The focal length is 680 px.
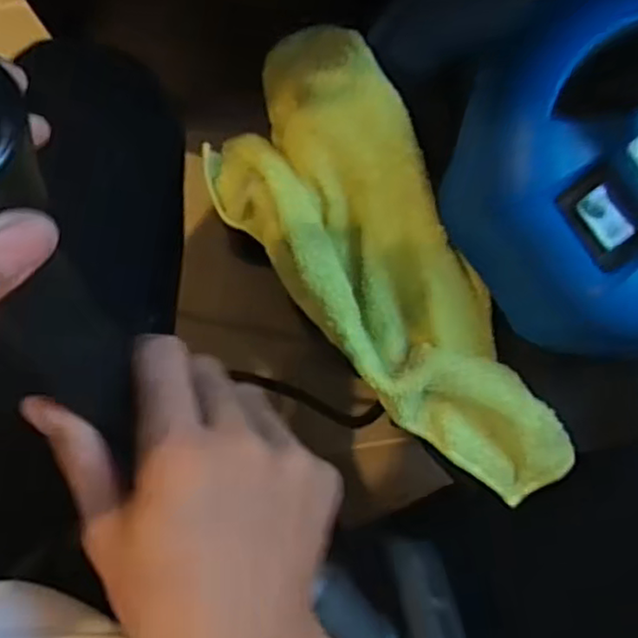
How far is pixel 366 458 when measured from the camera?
0.742 meters

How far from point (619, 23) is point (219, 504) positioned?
0.265m

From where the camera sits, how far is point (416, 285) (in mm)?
360

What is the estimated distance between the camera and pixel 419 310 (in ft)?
1.189

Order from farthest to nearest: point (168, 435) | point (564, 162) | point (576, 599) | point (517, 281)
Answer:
point (576, 599)
point (517, 281)
point (564, 162)
point (168, 435)

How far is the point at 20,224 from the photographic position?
179 mm

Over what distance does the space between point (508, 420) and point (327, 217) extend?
0.150 m

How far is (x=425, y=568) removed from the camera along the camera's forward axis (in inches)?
14.37

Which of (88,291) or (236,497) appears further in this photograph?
(88,291)

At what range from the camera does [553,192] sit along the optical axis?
1.001 feet

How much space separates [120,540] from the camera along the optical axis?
0.256m

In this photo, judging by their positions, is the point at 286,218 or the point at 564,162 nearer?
the point at 564,162

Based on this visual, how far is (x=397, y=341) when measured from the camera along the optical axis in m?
0.370

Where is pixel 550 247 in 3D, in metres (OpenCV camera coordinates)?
(0.105, -0.032, 0.310)

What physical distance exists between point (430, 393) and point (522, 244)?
0.310ft

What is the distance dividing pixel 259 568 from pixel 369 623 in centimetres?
10.3

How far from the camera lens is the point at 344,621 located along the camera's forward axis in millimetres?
322

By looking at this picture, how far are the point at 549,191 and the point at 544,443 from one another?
0.153 metres

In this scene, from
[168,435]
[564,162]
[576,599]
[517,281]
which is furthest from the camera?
[576,599]

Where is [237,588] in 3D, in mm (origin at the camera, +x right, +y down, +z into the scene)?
(-30, 100, 253)

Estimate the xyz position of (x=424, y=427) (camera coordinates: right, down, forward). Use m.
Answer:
(0.059, 0.061, 0.381)

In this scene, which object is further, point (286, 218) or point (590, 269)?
point (286, 218)

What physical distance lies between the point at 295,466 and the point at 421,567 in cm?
13.5
